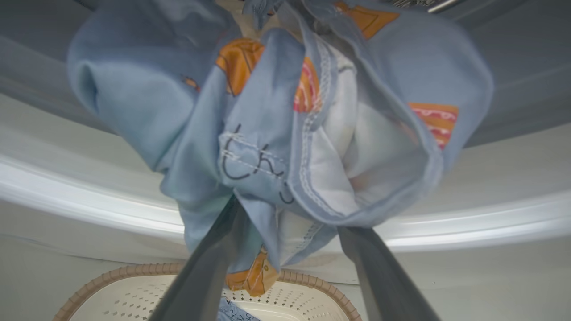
From the camera, how far is the surface at column 129, row 258? Round it.
=> 28 centimeters
distance from camera to the surface at column 63, row 295? Round it.
=> 25 centimeters
Calculate the distance from the surface at column 129, row 258 to the surface at column 63, row 295. Round it.
=> 9 centimeters
